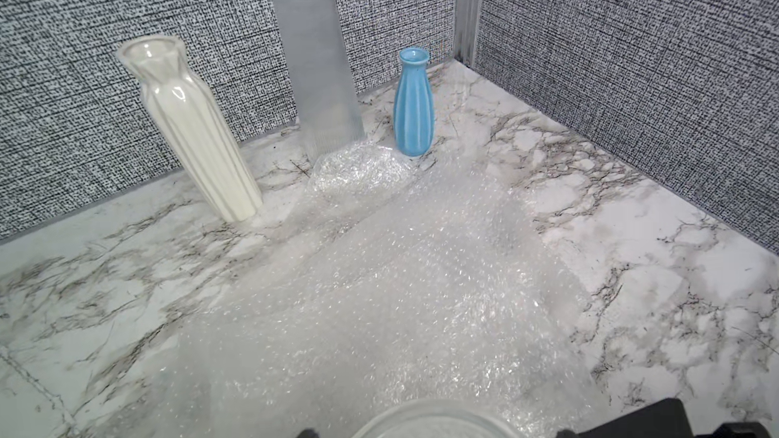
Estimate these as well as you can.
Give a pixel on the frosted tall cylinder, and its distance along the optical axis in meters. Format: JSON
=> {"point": [316, 64], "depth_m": 0.392}
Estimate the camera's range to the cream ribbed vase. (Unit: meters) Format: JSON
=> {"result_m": 0.326}
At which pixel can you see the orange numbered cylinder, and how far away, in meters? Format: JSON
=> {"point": null, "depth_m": null}
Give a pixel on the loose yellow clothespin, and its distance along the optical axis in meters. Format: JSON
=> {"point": null, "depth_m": null}
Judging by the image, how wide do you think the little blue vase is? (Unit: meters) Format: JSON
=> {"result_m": 0.052}
